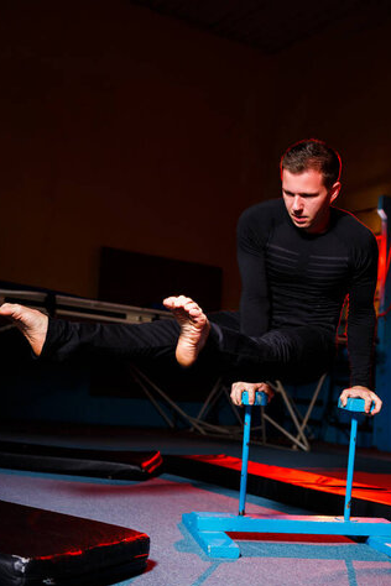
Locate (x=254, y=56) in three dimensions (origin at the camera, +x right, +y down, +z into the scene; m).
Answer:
(0.66, -2.65, 7.14)

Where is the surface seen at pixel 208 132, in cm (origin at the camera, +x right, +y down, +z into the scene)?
(14, -169, 675)

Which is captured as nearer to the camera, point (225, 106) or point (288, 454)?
point (288, 454)

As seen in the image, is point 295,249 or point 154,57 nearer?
point 295,249

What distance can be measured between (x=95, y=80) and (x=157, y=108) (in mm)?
691

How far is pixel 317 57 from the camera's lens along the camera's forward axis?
6.64m

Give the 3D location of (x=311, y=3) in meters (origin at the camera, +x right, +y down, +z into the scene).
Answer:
(1.11, -2.79, 6.13)

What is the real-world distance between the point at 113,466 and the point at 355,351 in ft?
3.75

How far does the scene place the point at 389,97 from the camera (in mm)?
5852

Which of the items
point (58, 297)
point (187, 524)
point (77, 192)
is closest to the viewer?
point (187, 524)

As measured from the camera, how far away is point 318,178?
6.44 feet

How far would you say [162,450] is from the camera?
4064mm

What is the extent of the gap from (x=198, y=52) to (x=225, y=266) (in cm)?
229

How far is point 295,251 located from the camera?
7.20 feet

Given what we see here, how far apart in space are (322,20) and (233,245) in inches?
95.9

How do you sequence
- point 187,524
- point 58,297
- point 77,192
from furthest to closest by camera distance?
1. point 77,192
2. point 58,297
3. point 187,524

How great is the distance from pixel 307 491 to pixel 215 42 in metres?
5.66

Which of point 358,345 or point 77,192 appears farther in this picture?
point 77,192

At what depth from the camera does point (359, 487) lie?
96.0 inches

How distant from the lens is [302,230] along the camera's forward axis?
2.20 metres

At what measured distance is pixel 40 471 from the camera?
280cm

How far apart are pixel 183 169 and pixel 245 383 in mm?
4793

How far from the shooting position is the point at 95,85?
6.06m
